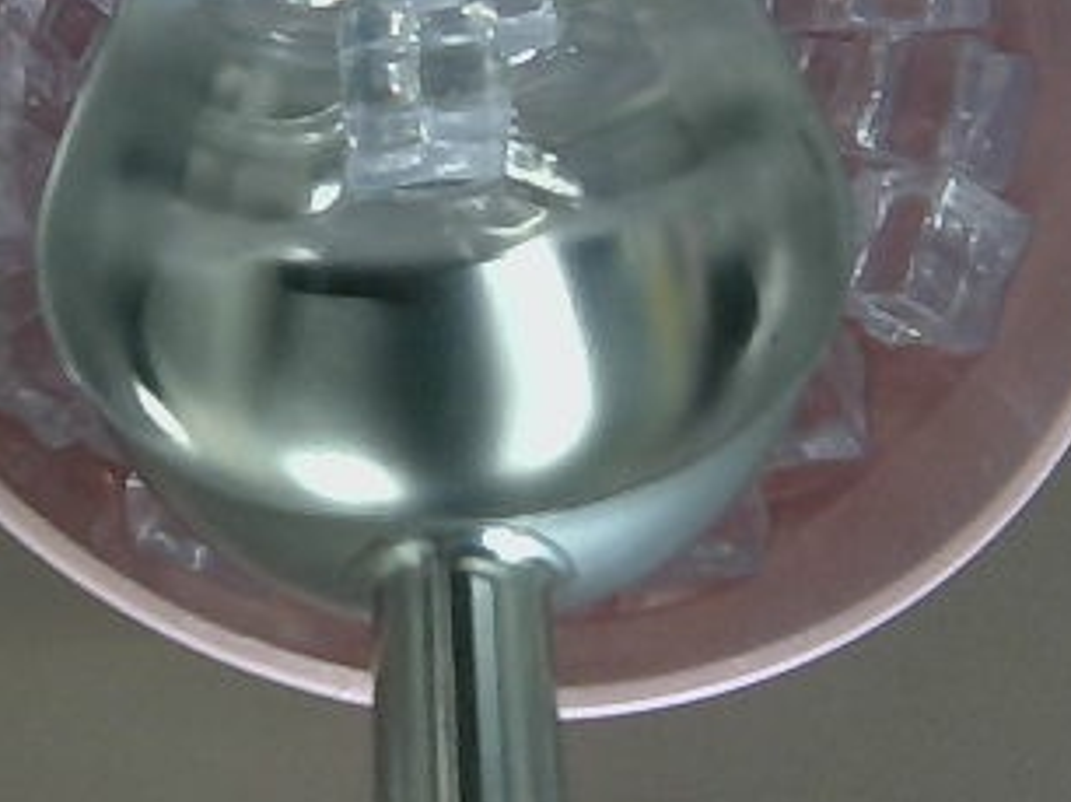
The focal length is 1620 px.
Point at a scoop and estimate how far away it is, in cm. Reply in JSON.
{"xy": [453, 415], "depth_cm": 14.5}
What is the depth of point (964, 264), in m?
0.247
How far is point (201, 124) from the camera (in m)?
0.162
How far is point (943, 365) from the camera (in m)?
0.244
